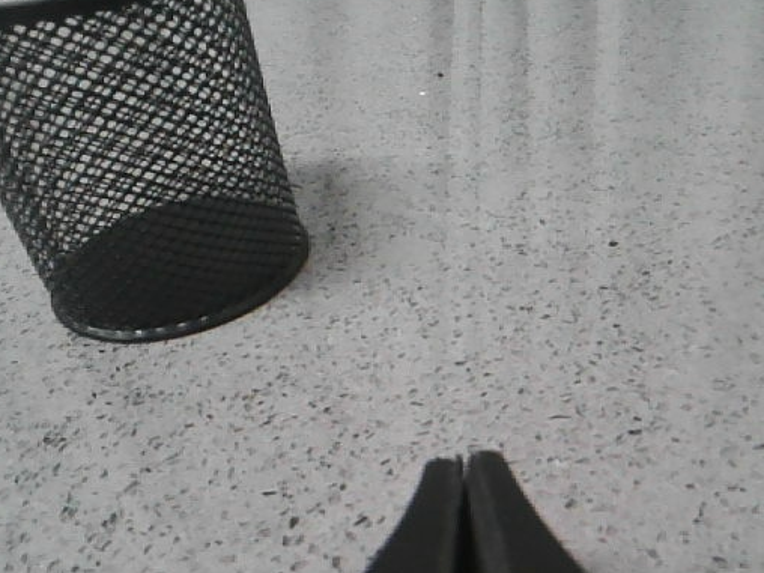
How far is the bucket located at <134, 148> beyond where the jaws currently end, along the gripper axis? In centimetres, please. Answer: approx. 9.5 centimetres
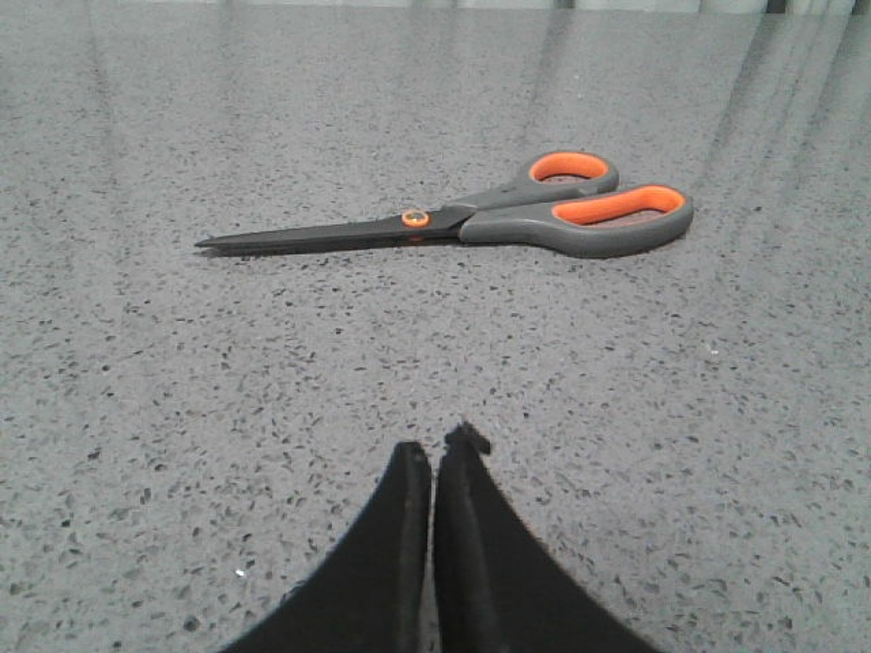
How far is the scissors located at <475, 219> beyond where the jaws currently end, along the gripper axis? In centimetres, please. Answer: approx. 15.6 centimetres
